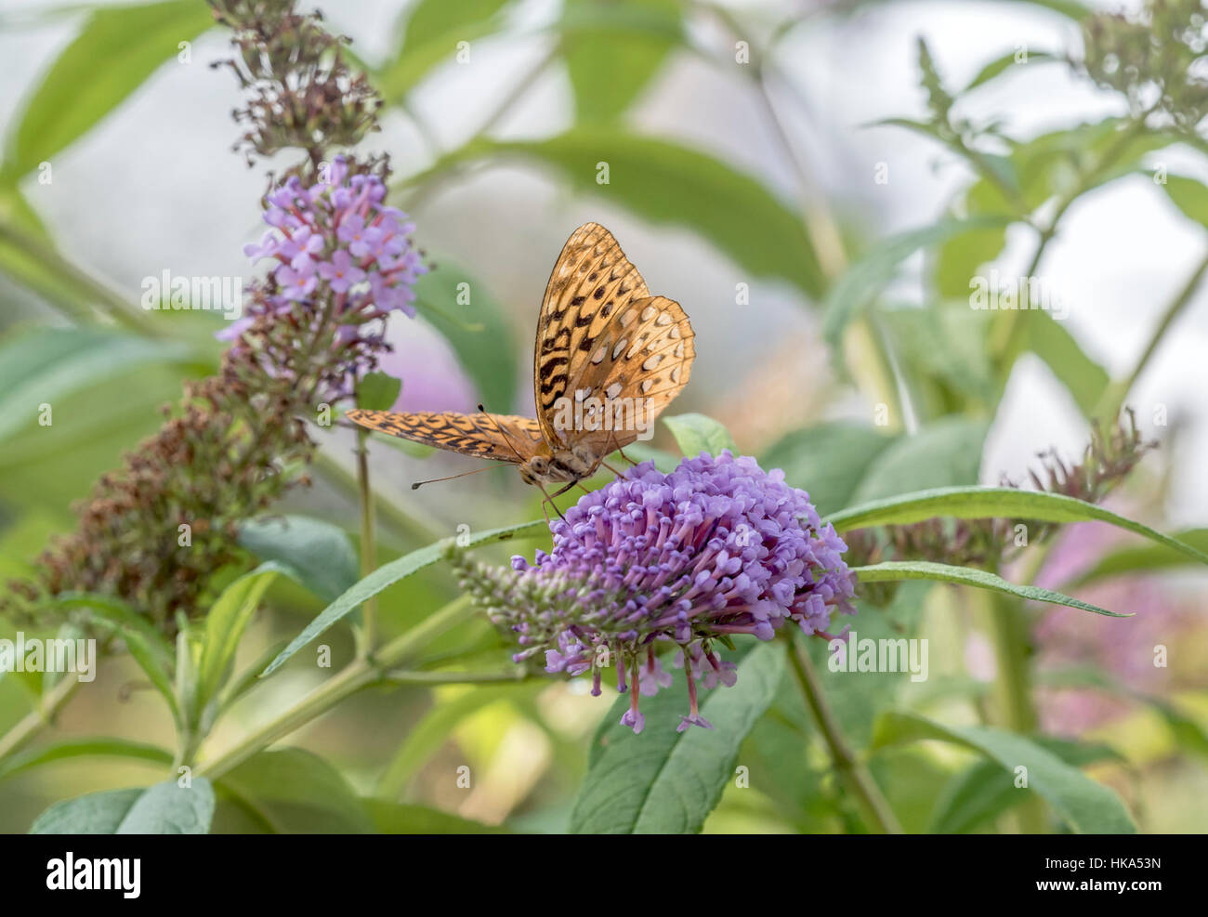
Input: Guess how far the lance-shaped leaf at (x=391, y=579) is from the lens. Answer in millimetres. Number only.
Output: 242
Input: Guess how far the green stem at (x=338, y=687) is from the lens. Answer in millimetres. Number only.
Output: 293
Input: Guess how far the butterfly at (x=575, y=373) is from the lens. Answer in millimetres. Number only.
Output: 294
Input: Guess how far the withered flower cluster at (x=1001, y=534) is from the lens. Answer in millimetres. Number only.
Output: 287
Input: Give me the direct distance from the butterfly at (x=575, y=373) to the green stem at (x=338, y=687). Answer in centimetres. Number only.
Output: 6.9
